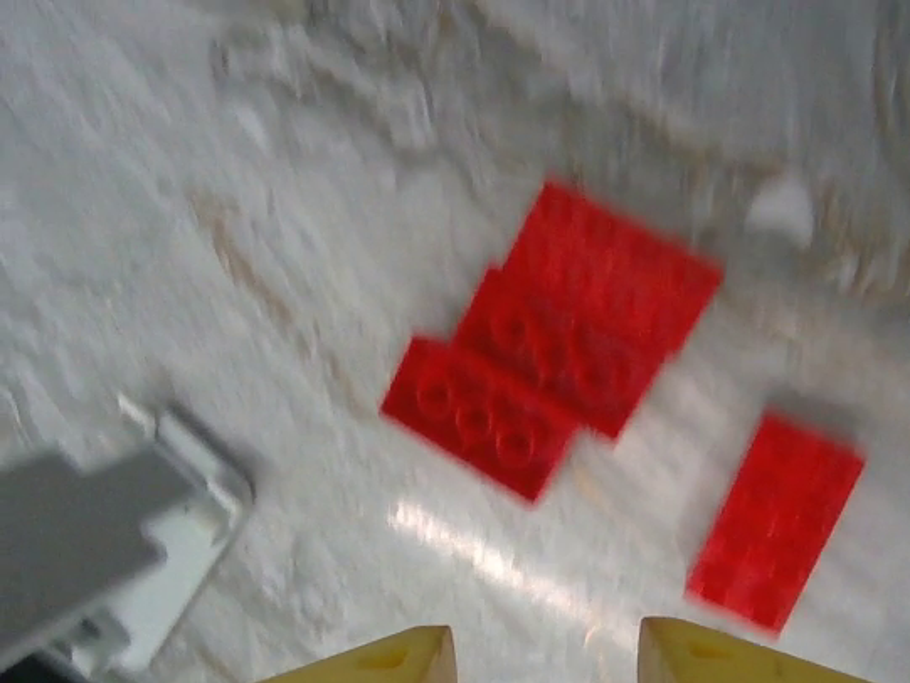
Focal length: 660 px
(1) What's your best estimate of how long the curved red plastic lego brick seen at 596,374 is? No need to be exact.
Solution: It's 0.06 meters long.
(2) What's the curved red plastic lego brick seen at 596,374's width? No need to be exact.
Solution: Around 0.03 meters, I'd say.
